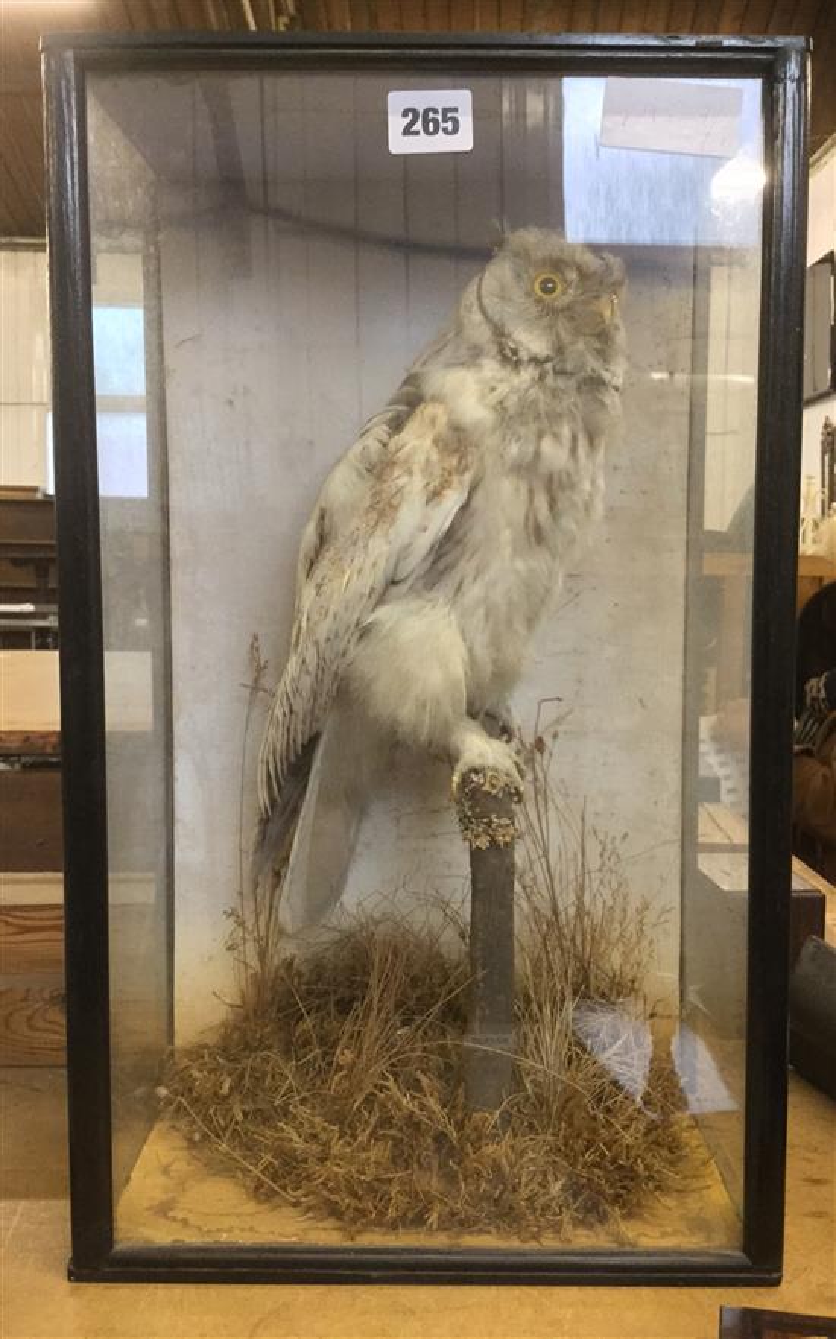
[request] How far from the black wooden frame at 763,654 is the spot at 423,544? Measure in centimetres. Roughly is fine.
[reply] Somewhere around 17 centimetres.
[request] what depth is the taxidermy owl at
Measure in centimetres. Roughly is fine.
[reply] Depth: 89 centimetres.
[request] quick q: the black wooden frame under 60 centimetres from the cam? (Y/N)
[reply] N
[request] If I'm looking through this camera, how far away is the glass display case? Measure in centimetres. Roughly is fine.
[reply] Around 89 centimetres.
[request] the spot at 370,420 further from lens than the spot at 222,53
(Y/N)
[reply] Y
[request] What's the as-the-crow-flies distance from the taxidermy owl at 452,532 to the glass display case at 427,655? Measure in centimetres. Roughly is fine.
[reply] It comes to 6 centimetres.
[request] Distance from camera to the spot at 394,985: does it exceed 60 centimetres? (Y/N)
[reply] Y
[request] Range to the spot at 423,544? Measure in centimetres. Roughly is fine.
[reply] The spot at 423,544 sits about 88 centimetres away.
